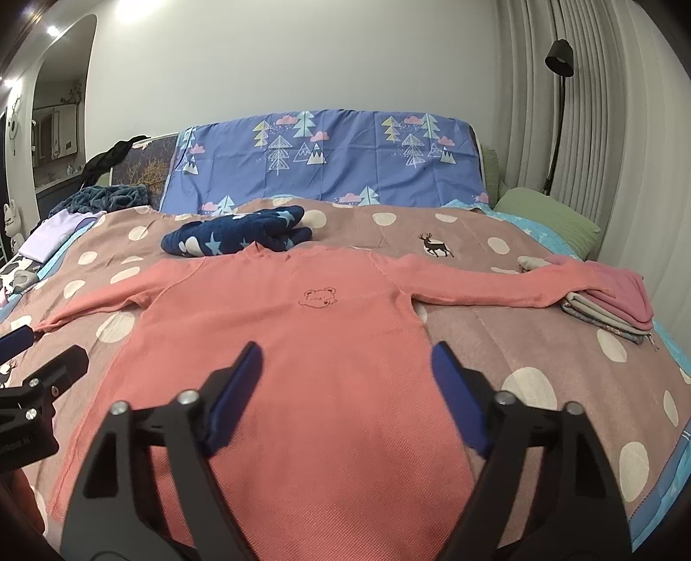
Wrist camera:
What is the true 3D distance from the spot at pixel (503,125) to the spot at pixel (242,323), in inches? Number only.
64.1
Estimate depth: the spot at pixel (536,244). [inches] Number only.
25.1
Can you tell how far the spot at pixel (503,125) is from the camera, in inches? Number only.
45.7
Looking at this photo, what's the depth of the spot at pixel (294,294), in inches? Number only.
13.7
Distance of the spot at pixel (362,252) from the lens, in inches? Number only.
17.9
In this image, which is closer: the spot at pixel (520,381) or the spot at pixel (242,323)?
spot at pixel (520,381)
